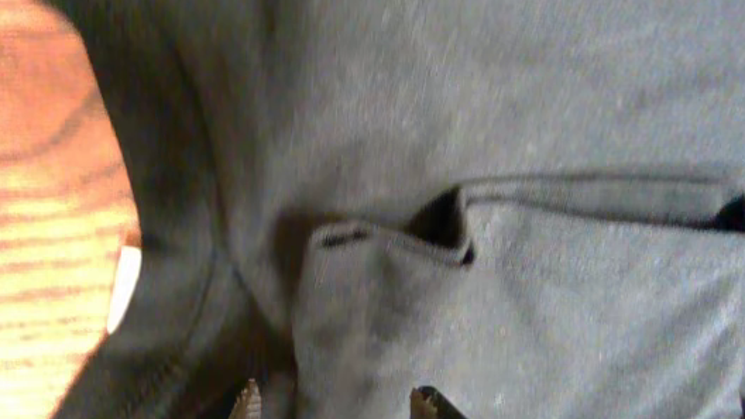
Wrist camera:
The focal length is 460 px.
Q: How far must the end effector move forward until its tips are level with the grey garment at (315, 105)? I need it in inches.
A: That'd be 1.8 in.
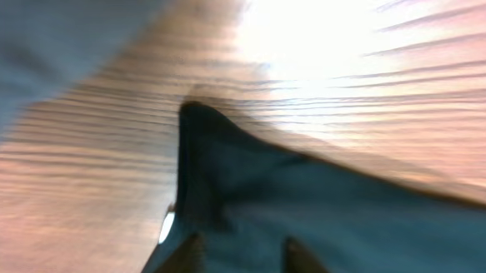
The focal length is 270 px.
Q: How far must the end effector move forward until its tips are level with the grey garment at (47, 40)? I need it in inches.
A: That'd be 3.5 in.
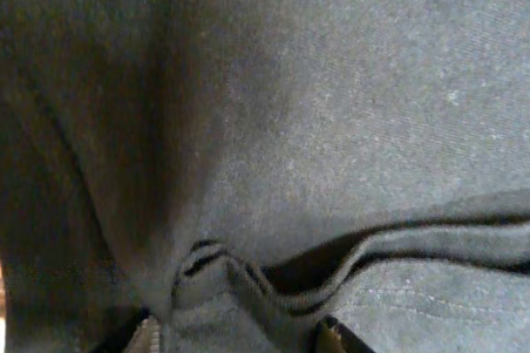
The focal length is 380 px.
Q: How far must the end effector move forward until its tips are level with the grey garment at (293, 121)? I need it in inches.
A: That'd be 0.6 in.
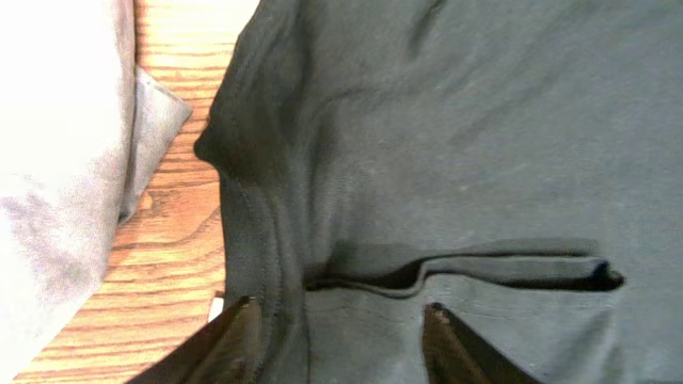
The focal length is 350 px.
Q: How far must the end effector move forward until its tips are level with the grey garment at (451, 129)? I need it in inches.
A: That'd be 3.4 in.
